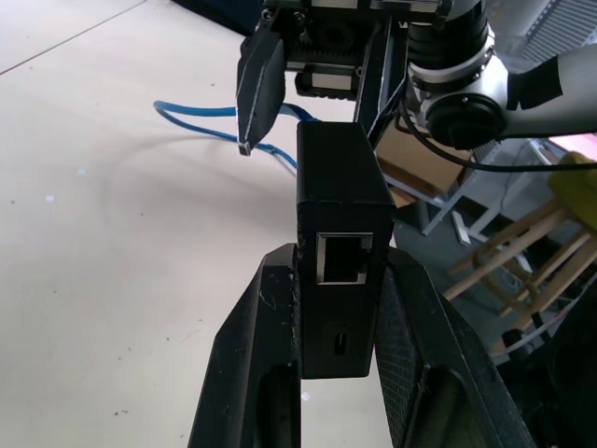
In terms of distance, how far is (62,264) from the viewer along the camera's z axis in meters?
0.208

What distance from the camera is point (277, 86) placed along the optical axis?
0.522ft

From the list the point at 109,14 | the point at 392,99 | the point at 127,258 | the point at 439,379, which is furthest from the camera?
the point at 109,14

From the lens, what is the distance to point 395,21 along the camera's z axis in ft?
0.491

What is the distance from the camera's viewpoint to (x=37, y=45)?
0.355 metres

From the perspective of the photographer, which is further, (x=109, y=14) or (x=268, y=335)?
(x=109, y=14)

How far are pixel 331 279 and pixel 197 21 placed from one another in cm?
63.3

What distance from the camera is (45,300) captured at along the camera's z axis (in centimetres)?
19.0

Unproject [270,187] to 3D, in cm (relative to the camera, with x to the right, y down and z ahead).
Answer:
(-2.6, -3.6, 34.3)

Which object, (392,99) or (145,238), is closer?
(392,99)

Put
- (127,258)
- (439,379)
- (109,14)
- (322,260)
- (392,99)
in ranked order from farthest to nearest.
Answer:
1. (109,14)
2. (127,258)
3. (392,99)
4. (322,260)
5. (439,379)

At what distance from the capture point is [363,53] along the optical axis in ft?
0.529

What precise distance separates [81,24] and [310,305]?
19.37 inches

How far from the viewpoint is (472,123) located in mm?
283

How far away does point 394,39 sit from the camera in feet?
0.475

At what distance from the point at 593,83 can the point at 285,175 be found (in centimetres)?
25.5

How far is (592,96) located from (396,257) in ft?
0.934

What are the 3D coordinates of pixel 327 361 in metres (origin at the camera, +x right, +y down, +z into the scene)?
(0.008, 0.035, 0.095)

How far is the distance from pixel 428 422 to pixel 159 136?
322 millimetres

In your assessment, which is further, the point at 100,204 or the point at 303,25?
the point at 100,204

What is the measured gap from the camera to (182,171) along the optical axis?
1.010 feet

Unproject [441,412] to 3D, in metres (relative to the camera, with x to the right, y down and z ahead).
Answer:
(0.024, 0.032, 0.062)
